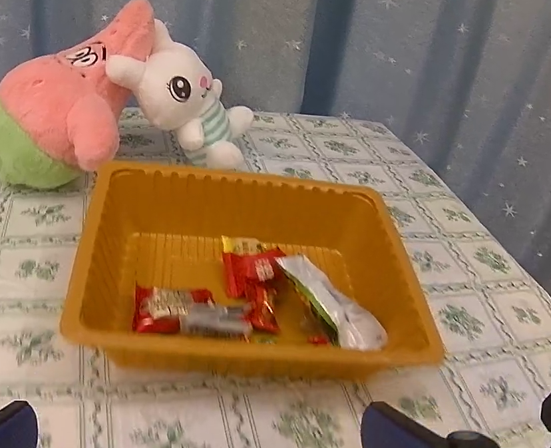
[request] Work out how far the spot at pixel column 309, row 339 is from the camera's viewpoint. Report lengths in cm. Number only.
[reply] 40
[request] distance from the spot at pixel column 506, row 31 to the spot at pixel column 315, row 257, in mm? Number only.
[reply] 634
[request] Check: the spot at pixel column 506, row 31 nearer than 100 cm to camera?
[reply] yes
